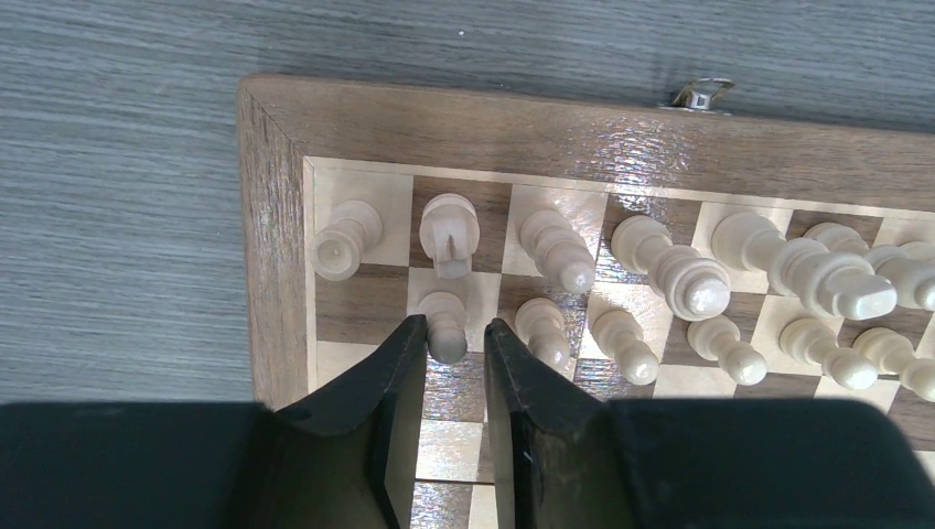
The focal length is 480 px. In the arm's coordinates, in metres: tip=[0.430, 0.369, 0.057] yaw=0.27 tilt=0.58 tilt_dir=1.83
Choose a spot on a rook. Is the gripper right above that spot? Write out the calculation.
Rook: pixel (344, 237)
Spot straight below the gripper: (452, 328)
Error right in the image ≈ -0.027 m
Error up in the image ≈ 0.033 m
Image right, in the arm's axes = (cos(yaw), sin(yaw)) = (cos(0.27), sin(0.27)) = (0.964, 0.267)
Image up, in the arm's axes = (-sin(yaw), cos(yaw)) = (-0.267, 0.964)
Move = error right × image right + error up × image up = -0.027 × (0.964, 0.267) + 0.033 × (-0.267, 0.964) = (-0.035, 0.025) m
Target = tip + move = (0.430, 0.369) + (-0.035, 0.025) = (0.395, 0.394) m
Distance to move = √((-0.035)² + 0.025²) = 0.043 m
Lined up (within 0.02 m)? 0.043 ≥ 0.02, so no
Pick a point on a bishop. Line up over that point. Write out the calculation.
Bishop: pixel (557, 251)
Spot straight below the gripper: (452, 328)
Error right in the image ≈ 0.027 m
Error up in the image ≈ 0.030 m
Image right, in the arm's axes = (cos(yaw), sin(yaw)) = (cos(0.27), sin(0.27)) = (0.964, 0.267)
Image up, in the arm's axes = (-sin(yaw), cos(yaw)) = (-0.267, 0.964)
Move = error right × image right + error up × image up = 0.027 × (0.964, 0.267) + 0.030 × (-0.267, 0.964) = (0.018, 0.036) m
Target = tip + move = (0.430, 0.369) + (0.018, 0.036) = (0.448, 0.405) m
Distance to move = √(0.018² + 0.036²) = 0.040 m
Already lined up (within 0.02 m)? 0.040 ≥ 0.02, so no
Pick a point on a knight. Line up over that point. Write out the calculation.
Knight: pixel (450, 231)
Spot straight below the gripper: (452, 328)
Error right in the image ≈ 0.000 m
Error up in the image ≈ 0.033 m
Image right, in the arm's axes = (cos(yaw), sin(yaw)) = (cos(0.27), sin(0.27)) = (0.964, 0.267)
Image up, in the arm's axes = (-sin(yaw), cos(yaw)) = (-0.267, 0.964)
Move = error right × image right + error up × image up = 0.000 × (0.964, 0.267) + 0.033 × (-0.267, 0.964) = (-0.009, 0.032) m
Target = tip + move = (0.430, 0.369) + (-0.009, 0.032) = (0.421, 0.401) m
Distance to move = √((-0.009)² + 0.032²) = 0.033 m
Already lined up (within 0.02 m)? 0.033 ≥ 0.02, so no
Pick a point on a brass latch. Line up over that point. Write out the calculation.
Brass latch: pixel (700, 93)
Spot straight below the gripper: (452, 328)
Error right in the image ≈ 0.079 m
Error up in the image ≈ 0.071 m
Image right, in the arm's axes = (cos(yaw), sin(yaw)) = (cos(0.27), sin(0.27)) = (0.964, 0.267)
Image up, in the arm's axes = (-sin(yaw), cos(yaw)) = (-0.267, 0.964)
Move = error right × image right + error up × image up = 0.079 × (0.964, 0.267) + 0.071 × (-0.267, 0.964) = (0.057, 0.090) m
Target = tip + move = (0.430, 0.369) + (0.057, 0.090) = (0.487, 0.459) m
Distance to move = √(0.057² + 0.090²) = 0.107 m
Already lined up (within 0.02 m)? 0.107 ≥ 0.02, so no
